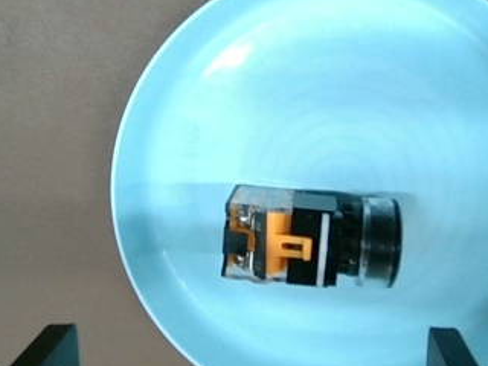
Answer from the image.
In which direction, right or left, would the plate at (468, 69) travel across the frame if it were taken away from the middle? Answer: right
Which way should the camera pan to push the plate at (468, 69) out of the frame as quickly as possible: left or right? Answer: left
